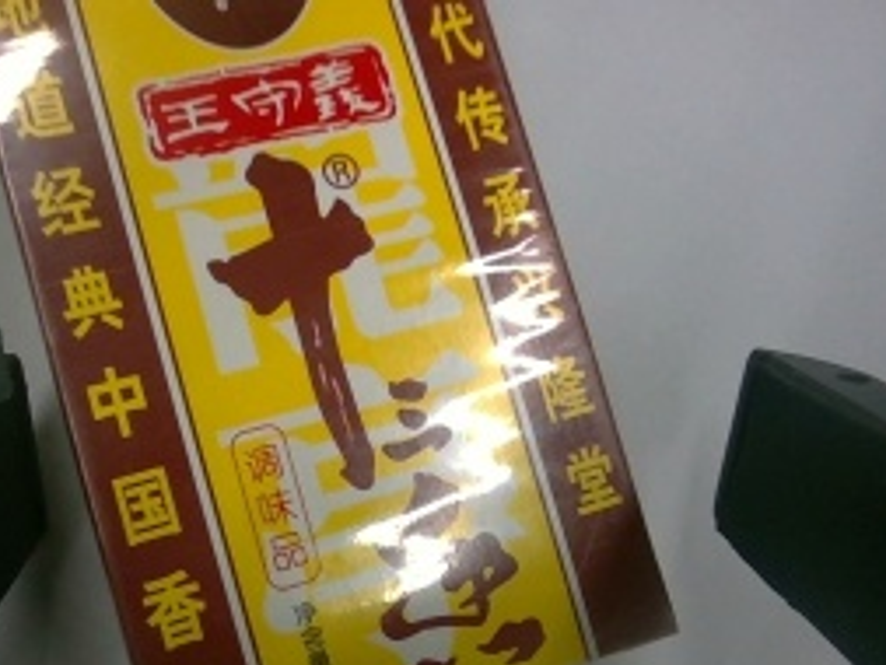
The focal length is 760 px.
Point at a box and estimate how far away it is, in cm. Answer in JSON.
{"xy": [376, 547], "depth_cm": 8.0}
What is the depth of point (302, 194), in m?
0.083
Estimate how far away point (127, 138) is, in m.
0.080
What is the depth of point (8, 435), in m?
0.079
